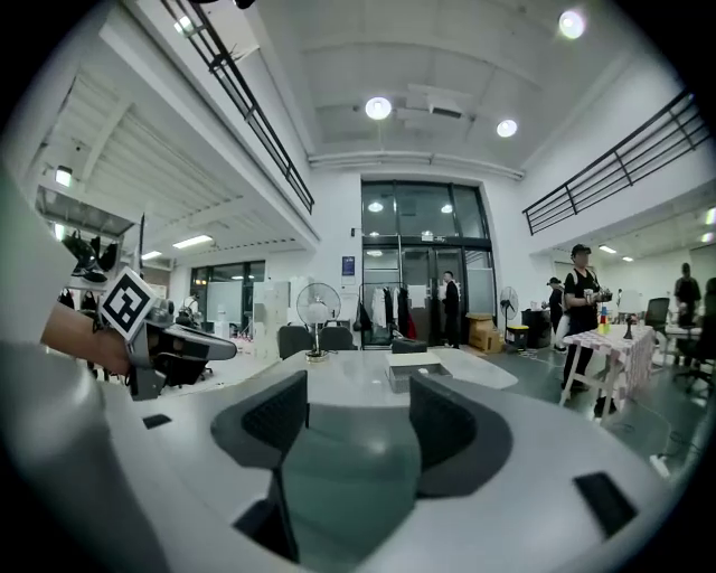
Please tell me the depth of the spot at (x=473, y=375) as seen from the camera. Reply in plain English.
Relative to the camera, the spot at (x=473, y=375) sits at a depth of 63.9 cm.

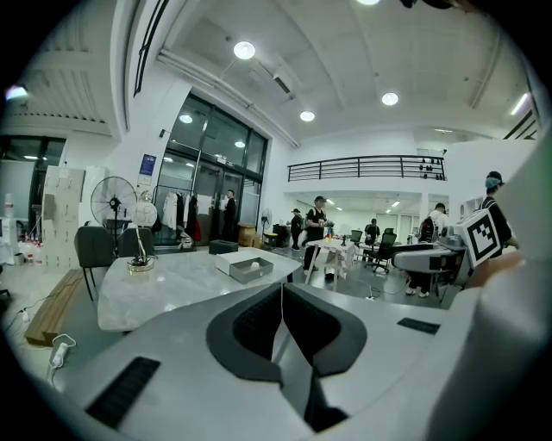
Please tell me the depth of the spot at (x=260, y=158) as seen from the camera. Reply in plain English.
Relative to the camera, the spot at (x=260, y=158) sits at a depth of 507.9 cm.

